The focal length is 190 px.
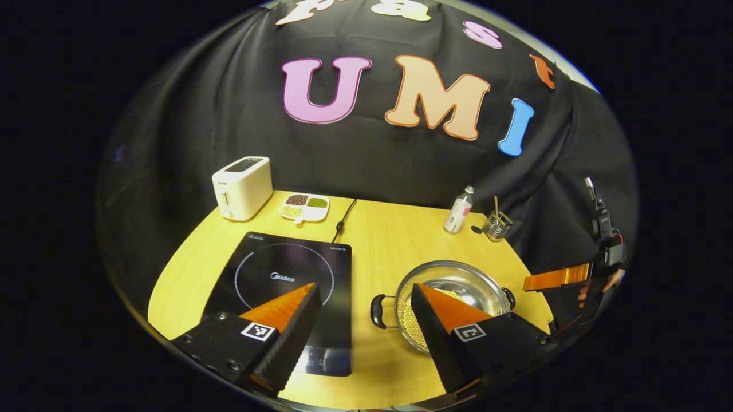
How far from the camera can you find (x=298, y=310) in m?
0.10

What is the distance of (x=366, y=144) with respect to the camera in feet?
1.89

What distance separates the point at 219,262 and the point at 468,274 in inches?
22.57

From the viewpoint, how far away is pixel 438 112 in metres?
0.48

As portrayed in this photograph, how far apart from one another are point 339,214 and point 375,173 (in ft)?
0.69

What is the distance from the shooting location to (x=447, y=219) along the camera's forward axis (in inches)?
22.50

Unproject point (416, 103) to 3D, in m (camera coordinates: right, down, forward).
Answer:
(0.155, -0.377, 0.474)

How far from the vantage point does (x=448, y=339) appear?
66mm

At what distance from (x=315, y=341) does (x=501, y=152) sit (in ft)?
2.80

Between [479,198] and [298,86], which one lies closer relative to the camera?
[298,86]

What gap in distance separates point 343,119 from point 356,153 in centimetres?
14.0

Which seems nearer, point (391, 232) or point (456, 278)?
point (456, 278)

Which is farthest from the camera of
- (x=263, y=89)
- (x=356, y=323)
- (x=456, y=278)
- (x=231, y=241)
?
(x=263, y=89)

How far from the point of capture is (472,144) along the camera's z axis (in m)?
0.55

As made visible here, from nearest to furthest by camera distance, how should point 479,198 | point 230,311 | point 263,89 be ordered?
point 230,311
point 263,89
point 479,198

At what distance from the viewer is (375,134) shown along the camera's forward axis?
1.814 feet

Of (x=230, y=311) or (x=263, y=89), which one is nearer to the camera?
(x=230, y=311)

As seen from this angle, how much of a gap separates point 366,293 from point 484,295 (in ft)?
0.86

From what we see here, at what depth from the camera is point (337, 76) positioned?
0.44 m

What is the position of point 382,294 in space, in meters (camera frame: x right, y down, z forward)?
(0.025, 0.160, 0.271)

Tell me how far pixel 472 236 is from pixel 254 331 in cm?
66.9

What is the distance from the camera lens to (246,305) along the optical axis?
0.21 meters

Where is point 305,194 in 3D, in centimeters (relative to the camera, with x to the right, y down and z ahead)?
(-23.5, -6.4, 66.4)
